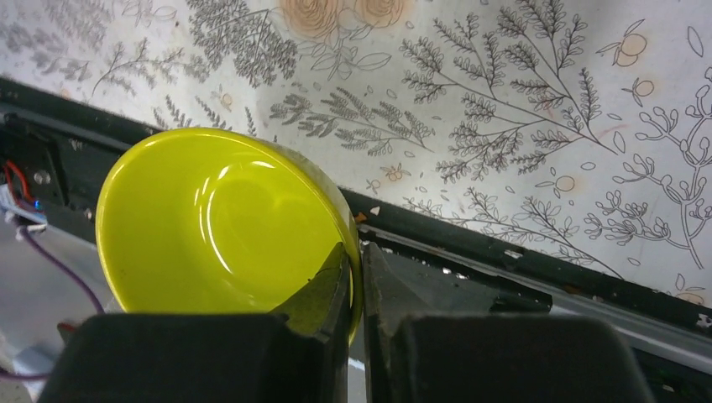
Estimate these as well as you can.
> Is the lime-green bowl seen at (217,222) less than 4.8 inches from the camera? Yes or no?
no
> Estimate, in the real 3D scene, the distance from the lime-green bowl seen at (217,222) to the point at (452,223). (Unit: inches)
5.4 inches
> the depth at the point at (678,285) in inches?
7.6 inches
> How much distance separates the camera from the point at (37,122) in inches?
13.7 inches
